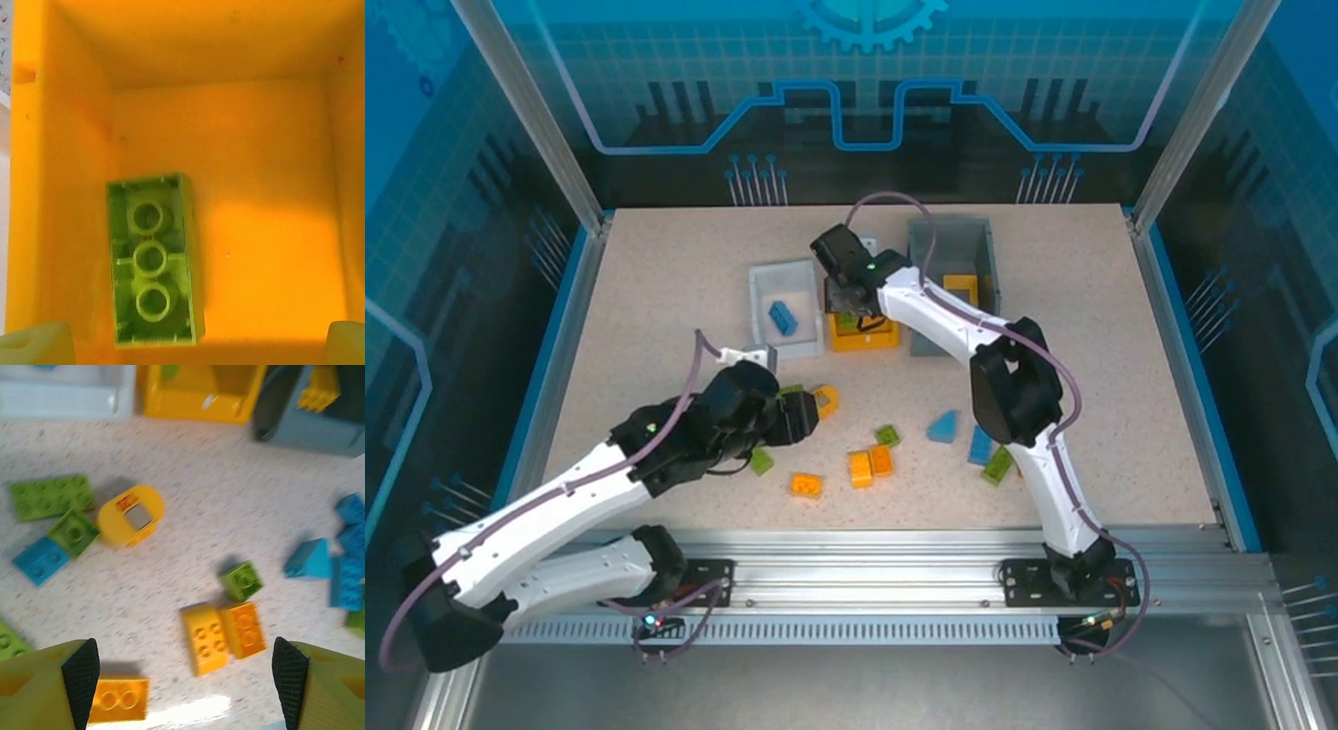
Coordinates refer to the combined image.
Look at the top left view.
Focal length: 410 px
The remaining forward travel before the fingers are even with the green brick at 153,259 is 2.4 inches.
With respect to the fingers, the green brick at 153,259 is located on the left.
